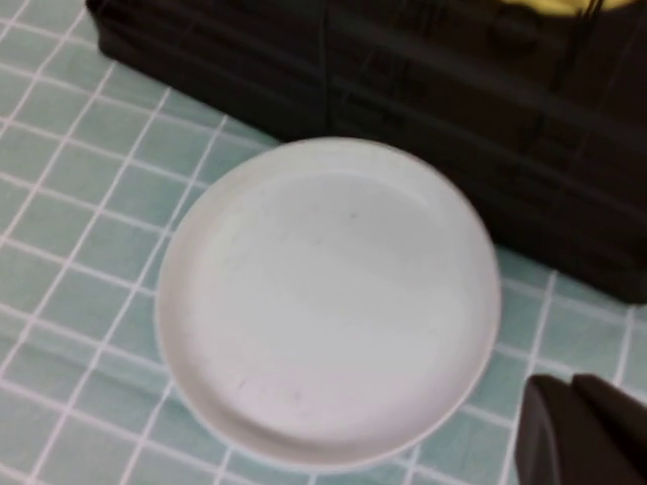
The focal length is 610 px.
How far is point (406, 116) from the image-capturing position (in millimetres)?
421

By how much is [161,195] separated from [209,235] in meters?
0.055

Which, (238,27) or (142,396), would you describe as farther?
(238,27)

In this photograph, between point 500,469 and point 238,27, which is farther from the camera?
point 238,27

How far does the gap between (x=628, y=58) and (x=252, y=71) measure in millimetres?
268

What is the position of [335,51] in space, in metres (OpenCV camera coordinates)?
(0.014, -0.145, 0.447)

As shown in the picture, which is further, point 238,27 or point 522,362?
point 238,27

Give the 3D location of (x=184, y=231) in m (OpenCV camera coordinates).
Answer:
(-0.082, -0.011, 0.383)

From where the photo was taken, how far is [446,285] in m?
0.370

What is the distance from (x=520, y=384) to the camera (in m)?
0.356

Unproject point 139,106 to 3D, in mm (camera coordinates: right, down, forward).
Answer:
(-128, -104, 446)

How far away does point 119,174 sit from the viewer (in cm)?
42.5

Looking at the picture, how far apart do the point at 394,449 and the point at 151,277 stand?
0.607 feet

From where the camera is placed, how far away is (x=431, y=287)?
1.219 feet

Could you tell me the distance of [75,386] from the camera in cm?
36.8

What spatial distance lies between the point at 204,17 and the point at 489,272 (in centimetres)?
28.5

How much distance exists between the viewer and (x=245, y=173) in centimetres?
40.2

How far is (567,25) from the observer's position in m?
0.451

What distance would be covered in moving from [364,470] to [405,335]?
79mm

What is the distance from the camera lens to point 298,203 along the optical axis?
15.62 inches

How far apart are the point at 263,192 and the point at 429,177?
107mm
